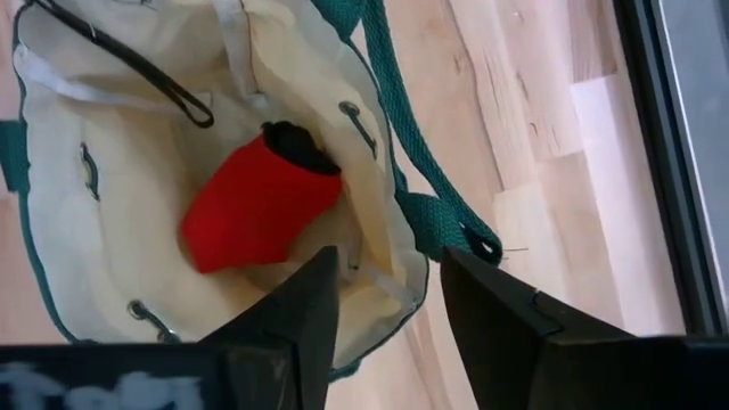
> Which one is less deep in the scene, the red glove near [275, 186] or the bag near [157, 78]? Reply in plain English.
It's the bag.
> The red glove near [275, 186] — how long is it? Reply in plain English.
Roughly 0.105 metres at its longest.
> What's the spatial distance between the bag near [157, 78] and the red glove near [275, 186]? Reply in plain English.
About 0.082 metres, straight-line.
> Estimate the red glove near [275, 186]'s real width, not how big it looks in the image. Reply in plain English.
Roughly 0.064 metres.
